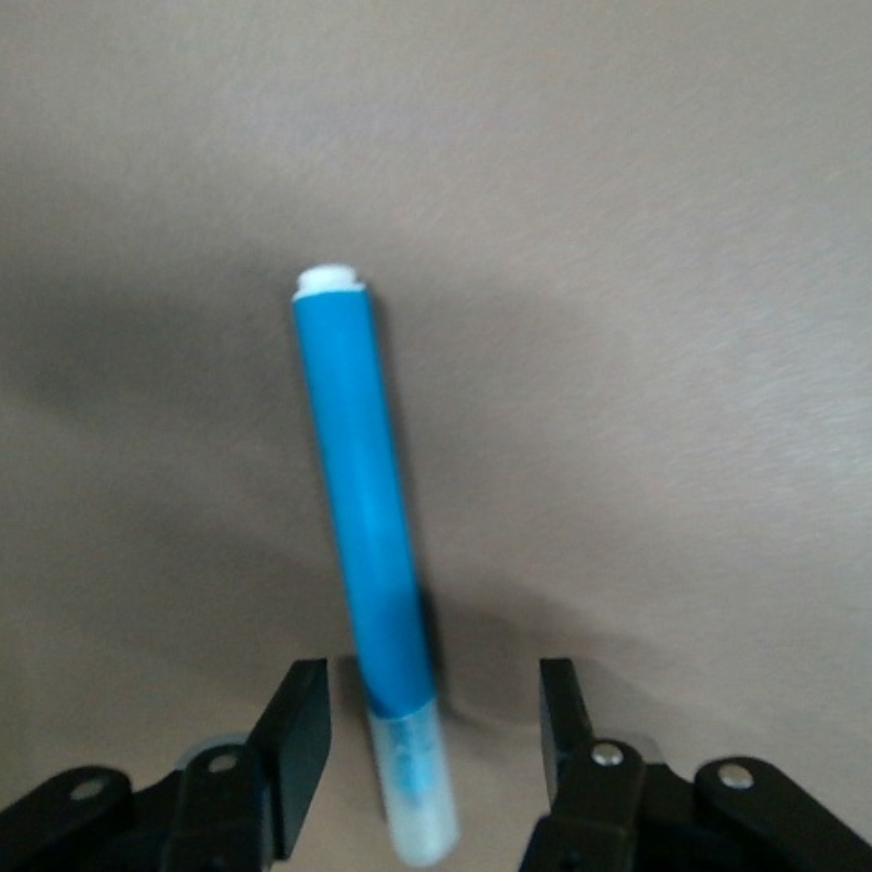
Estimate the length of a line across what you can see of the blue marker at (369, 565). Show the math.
True size ≈ 1.5 cm
Opposite edges: (342, 570), (410, 559)
Apparent size = √((410 - 342)² + (570 - 559)²) = 69 px
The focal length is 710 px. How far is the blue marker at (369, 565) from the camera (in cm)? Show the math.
Depth = focal length · true size / apparent size = 710 · 1.5 / 69 = 15.4 cm
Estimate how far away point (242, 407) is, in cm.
16.0
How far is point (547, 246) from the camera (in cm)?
15.1
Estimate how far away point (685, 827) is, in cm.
10.4
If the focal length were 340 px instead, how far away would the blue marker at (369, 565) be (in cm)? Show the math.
Depth = focal length · true size / apparent size = 340 · 1.5 / 69 = 7.4 cm
